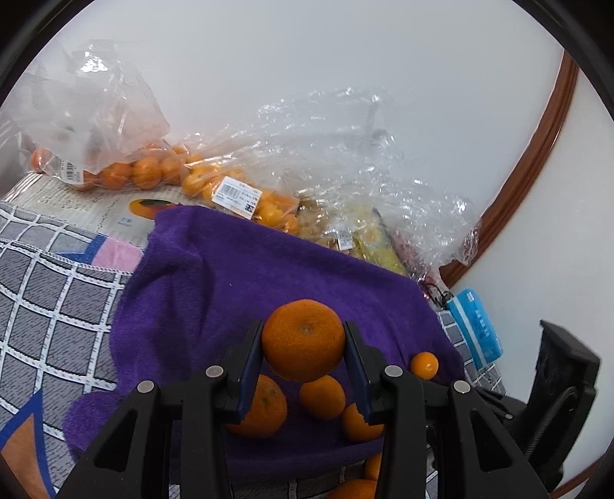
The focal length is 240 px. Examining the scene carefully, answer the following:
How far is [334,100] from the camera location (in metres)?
0.232

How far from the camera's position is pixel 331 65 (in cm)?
24.8

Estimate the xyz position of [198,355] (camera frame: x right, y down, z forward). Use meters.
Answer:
(-0.070, 0.059, 0.139)

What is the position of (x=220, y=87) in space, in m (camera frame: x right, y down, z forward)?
(-0.114, -0.249, 0.241)

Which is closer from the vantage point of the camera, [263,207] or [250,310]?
[250,310]

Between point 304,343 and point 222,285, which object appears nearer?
point 304,343

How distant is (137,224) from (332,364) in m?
0.216

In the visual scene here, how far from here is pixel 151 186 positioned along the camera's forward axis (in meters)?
0.235

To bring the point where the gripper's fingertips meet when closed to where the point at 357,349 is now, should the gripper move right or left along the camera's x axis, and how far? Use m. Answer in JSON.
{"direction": "right", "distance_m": 0.023}

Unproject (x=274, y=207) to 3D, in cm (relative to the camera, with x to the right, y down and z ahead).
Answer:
(-3.4, -7.3, 28.3)

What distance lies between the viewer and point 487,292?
0.532 meters

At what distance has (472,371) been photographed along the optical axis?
30.0cm

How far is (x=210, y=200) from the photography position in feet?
0.872

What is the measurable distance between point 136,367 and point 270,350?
7.1 centimetres

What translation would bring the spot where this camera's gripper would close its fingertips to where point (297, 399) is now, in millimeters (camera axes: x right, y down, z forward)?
(-4, 62, 24)

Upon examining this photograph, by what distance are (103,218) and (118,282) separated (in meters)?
0.085

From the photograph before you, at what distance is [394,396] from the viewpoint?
0.067 meters

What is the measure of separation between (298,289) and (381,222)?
0.194 metres

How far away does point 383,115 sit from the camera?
31.8cm

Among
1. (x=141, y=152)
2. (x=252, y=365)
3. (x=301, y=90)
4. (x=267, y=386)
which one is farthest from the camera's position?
(x=301, y=90)

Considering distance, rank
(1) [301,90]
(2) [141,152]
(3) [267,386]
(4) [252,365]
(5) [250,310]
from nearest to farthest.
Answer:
(4) [252,365]
(3) [267,386]
(5) [250,310]
(2) [141,152]
(1) [301,90]

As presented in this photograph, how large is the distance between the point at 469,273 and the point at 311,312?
709mm

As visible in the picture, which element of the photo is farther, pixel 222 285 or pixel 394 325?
pixel 394 325

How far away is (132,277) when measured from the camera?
113mm

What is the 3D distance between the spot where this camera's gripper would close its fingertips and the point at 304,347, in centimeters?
3.4

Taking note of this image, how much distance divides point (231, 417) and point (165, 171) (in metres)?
0.297

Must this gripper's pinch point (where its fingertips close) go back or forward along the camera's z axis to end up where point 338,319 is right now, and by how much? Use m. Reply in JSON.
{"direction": "back", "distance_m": 0.019}
